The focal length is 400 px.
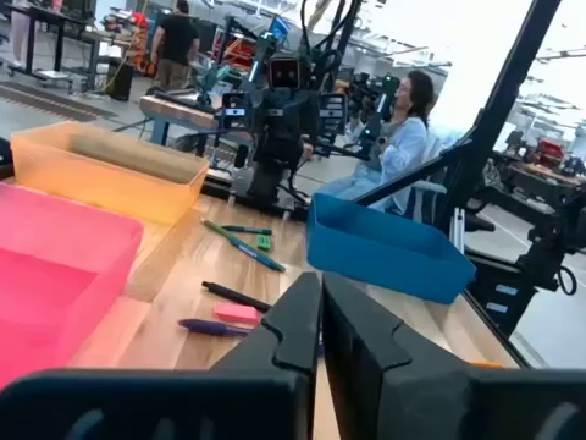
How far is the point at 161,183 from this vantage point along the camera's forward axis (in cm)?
56.6

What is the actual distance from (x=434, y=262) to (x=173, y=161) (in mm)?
490

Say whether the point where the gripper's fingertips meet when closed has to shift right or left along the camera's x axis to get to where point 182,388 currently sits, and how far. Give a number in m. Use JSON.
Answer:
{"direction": "left", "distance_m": 0.019}

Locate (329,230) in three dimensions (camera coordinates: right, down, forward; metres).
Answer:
(0.052, 0.015, 0.574)

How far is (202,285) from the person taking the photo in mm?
460

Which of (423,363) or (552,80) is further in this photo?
(552,80)

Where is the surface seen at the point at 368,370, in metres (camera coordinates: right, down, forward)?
(0.013, 0.025, 0.066)

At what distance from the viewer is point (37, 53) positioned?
4.460 meters

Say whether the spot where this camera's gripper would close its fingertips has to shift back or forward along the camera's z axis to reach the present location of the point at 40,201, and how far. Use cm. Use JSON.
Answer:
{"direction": "forward", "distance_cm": 28.9}

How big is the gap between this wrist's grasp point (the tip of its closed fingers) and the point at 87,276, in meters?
0.375

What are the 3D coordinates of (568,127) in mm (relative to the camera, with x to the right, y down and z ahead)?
(2524, -844, 3620)

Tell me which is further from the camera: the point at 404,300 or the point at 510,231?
the point at 510,231

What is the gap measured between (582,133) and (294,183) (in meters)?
3.894

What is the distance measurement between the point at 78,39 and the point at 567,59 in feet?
15.959

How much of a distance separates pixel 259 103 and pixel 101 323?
1.293 ft

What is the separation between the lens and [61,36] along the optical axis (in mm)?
4299

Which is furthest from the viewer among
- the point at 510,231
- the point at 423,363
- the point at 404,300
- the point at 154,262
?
the point at 510,231

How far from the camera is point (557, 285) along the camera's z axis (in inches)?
33.31

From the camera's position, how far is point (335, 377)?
8.6cm

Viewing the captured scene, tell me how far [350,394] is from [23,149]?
24.36 inches

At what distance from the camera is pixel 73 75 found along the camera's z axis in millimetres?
4501

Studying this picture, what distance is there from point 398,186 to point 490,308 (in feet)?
1.139

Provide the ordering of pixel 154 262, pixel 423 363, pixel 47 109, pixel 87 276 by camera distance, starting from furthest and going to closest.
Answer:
pixel 47 109 > pixel 154 262 > pixel 87 276 > pixel 423 363

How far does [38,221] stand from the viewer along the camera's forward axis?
1.326 ft

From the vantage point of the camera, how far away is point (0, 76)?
14.022 feet

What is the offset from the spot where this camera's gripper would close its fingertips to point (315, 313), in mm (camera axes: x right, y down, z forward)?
(-5, -2, -31)

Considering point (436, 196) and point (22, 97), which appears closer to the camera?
point (436, 196)
